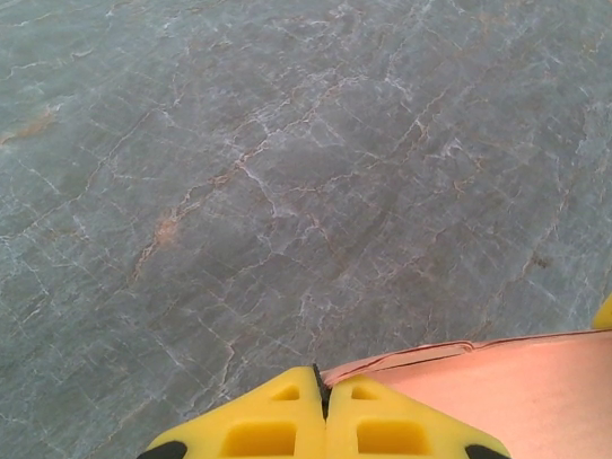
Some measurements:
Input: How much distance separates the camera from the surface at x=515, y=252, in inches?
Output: 11.4
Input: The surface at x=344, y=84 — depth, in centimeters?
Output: 33.1
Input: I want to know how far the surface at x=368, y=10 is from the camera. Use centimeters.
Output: 38.3
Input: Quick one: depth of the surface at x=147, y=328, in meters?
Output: 0.217
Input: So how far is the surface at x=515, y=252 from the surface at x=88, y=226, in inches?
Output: 10.2
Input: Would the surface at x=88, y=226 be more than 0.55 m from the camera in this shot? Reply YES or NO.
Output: NO
